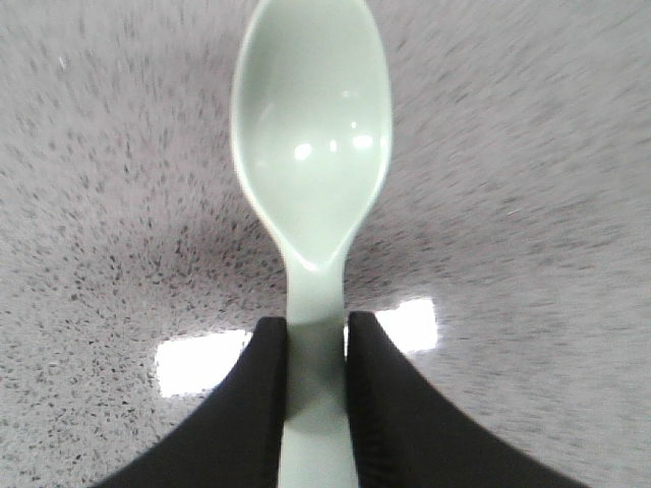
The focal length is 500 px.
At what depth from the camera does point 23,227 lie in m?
0.22

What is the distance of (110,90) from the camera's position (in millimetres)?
219

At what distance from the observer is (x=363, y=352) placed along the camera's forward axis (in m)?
0.10

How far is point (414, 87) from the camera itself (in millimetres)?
224

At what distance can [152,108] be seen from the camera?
22.0 cm

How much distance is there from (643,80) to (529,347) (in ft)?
0.43

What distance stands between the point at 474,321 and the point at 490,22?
13.3 centimetres

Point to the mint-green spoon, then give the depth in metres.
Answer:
(310, 151), 0.142 metres

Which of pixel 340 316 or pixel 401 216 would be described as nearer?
pixel 340 316

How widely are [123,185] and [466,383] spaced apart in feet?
0.57

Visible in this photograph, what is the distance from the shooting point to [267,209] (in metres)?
0.14

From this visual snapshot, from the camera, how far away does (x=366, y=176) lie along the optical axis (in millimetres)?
141

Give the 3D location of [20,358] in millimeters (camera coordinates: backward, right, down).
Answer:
(-219, -126, 58)

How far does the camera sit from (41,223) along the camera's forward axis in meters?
0.22

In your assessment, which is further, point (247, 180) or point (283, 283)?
point (283, 283)

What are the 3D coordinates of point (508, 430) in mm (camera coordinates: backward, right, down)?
(-225, 86, 92)
